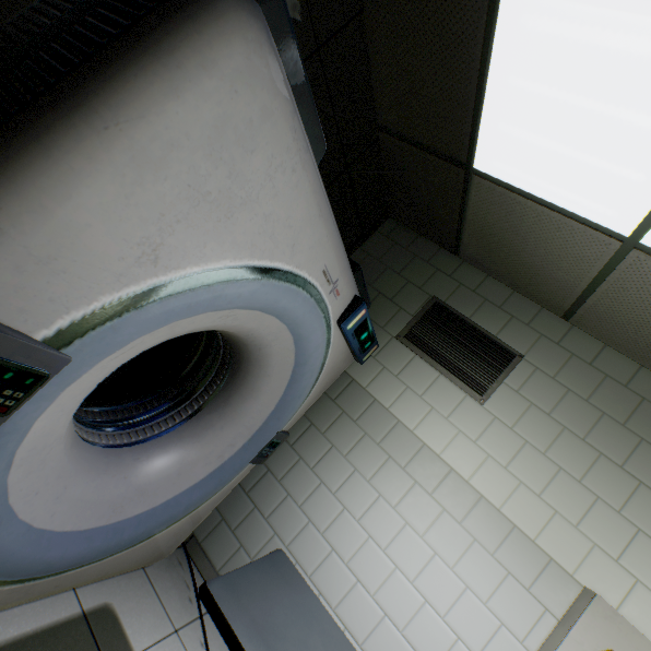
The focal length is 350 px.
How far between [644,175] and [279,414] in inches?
85.8

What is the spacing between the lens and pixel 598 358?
2528mm

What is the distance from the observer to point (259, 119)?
0.95 meters

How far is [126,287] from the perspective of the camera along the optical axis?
0.94m

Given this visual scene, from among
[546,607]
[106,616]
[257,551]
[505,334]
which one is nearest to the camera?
[106,616]

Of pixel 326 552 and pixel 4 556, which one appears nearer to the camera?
pixel 4 556

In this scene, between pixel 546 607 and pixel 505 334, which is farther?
pixel 505 334

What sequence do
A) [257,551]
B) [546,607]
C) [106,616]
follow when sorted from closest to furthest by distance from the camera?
[106,616], [546,607], [257,551]

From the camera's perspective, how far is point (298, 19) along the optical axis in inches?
70.2

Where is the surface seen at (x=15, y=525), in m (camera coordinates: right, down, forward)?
(-1.05, 0.68, 1.20)

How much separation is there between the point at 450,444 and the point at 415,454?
269 millimetres

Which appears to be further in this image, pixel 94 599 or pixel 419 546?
pixel 419 546

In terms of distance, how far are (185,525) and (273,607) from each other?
124 cm

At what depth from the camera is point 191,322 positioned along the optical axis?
4.13 ft

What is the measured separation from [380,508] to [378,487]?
0.14 metres

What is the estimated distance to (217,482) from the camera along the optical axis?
205cm

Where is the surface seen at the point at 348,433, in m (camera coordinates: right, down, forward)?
(0.19, 0.86, 2.76)

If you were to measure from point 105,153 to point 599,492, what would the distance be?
9.99 ft

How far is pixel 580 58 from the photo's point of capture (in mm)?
1409

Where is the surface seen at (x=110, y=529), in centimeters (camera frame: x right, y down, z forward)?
(-99, 94, 162)

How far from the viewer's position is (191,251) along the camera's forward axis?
3.32ft

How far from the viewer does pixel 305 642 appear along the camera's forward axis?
46.3 inches

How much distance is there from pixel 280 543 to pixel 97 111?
2749mm
